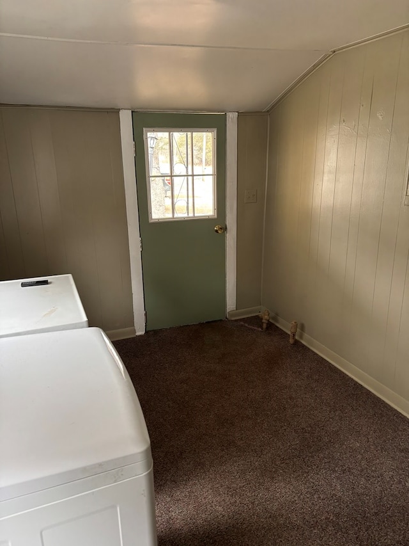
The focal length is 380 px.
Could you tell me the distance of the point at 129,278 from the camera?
10.5 feet

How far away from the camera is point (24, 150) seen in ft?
8.82

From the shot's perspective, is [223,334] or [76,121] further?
[223,334]

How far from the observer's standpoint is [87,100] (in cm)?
266

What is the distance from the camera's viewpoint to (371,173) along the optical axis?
2273 mm

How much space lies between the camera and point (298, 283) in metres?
3.12

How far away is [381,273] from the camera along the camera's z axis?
2.29m

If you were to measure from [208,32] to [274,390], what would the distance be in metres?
2.14

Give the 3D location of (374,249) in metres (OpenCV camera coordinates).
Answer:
(1.04, -0.15, 2.32)

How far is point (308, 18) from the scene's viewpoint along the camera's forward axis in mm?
1885

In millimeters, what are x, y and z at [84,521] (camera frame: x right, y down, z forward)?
(-259, 538, 815)

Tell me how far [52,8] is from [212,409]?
7.23ft

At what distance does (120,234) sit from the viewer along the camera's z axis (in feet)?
10.1

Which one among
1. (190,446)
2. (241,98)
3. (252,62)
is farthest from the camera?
(241,98)

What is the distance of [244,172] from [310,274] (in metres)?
1.08

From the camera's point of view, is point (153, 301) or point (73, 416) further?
point (153, 301)

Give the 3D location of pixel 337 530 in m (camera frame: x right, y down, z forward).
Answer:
(0.53, 1.03, 1.52)

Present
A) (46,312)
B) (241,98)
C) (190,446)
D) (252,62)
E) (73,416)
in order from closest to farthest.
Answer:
1. (73,416)
2. (46,312)
3. (190,446)
4. (252,62)
5. (241,98)

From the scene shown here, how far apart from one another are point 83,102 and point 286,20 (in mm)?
1499

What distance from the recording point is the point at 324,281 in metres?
2.80

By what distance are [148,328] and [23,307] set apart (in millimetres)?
1755

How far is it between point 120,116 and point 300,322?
2180 millimetres

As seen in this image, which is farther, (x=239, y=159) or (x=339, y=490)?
(x=239, y=159)
